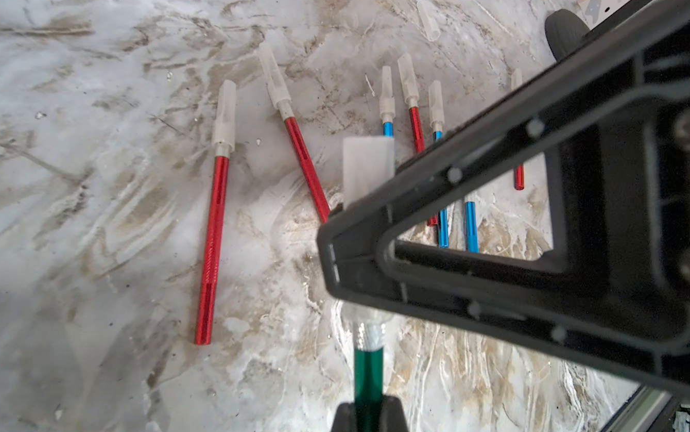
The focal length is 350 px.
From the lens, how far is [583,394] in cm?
29.2

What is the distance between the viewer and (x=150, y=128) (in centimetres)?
19.3

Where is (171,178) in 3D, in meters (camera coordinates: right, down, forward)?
(-0.092, -0.018, 0.190)

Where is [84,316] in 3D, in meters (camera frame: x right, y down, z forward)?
(-0.114, 0.041, 0.156)

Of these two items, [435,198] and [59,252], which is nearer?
[435,198]

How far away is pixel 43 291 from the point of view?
5.98 inches

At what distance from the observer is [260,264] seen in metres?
0.197

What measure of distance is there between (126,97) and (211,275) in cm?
10.1

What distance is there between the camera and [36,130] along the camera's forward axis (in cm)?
16.9

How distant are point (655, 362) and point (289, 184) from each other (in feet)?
0.624

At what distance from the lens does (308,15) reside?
272 millimetres

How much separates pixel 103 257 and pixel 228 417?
92 millimetres

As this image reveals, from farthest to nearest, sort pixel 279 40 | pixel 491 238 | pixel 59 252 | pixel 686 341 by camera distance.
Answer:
pixel 491 238
pixel 279 40
pixel 59 252
pixel 686 341

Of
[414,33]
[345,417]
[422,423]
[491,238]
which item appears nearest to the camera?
[345,417]

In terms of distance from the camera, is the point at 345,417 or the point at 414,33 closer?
the point at 345,417

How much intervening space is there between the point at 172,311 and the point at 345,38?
0.225m

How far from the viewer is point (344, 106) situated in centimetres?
26.2

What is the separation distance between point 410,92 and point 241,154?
0.151 m

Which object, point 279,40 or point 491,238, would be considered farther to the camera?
point 491,238

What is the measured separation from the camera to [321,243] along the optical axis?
0.246ft

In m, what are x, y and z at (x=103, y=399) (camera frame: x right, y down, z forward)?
(-0.102, 0.073, 0.150)

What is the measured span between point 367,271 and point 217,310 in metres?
0.132

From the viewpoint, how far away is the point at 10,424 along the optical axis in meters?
0.136
